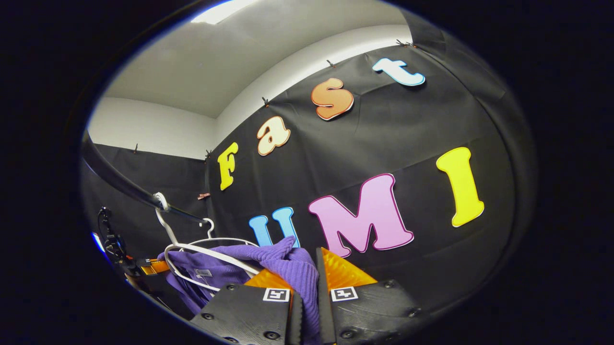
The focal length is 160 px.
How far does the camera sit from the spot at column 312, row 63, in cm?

Seen from the camera, the spot at column 312, row 63 lies at a depth of 107.4 cm.

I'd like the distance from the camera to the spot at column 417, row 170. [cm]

The spot at column 417, row 170 sits 40.6 cm from the camera.

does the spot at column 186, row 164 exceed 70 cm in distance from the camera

Yes

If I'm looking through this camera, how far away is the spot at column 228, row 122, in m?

From the viewpoint of this photo, the spot at column 228, row 122 is 1.633 m away.

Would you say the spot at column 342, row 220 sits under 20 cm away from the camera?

No

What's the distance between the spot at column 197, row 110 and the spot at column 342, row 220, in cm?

The distance of the spot at column 197, row 110 from the spot at column 342, row 220 is about 247.6 cm.

